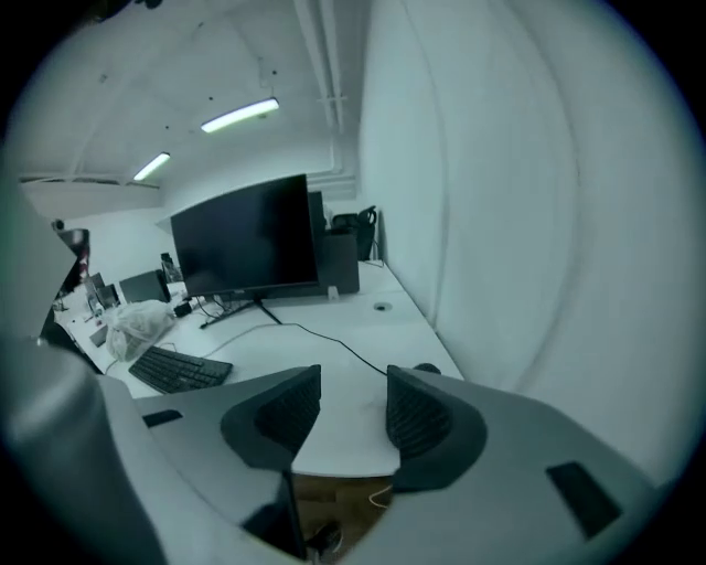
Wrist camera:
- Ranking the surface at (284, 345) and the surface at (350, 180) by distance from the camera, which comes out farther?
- the surface at (350, 180)
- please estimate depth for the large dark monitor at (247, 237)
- around 489mm
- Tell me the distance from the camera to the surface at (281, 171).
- around 2600mm
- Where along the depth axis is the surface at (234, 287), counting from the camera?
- around 543mm
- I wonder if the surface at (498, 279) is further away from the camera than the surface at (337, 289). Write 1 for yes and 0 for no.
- 0
